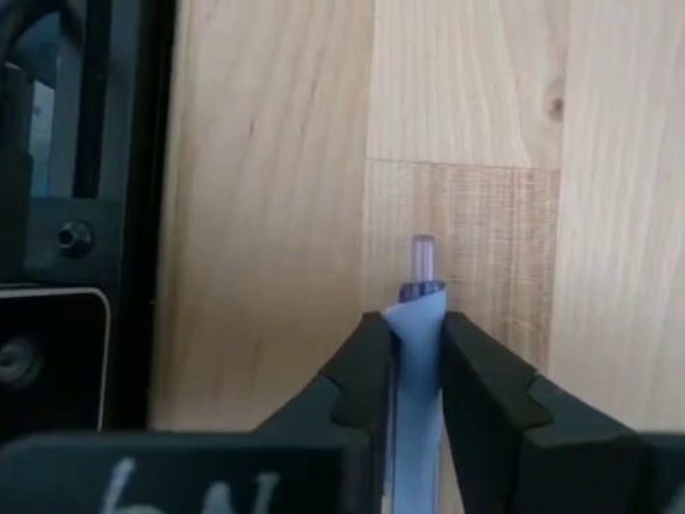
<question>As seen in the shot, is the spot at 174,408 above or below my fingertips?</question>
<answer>In the shot, the spot at 174,408 is below the fingertips.</answer>
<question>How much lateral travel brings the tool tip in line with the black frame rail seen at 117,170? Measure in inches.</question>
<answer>Probably 2.7 in to the left.</answer>
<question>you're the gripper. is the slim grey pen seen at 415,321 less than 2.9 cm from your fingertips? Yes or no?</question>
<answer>yes</answer>
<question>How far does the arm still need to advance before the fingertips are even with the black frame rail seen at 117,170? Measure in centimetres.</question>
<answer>Approximately 0.5 cm.</answer>
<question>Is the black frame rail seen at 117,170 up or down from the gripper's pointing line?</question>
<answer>Move up.</answer>
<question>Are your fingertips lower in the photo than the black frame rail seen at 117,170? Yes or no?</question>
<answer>Yes.</answer>
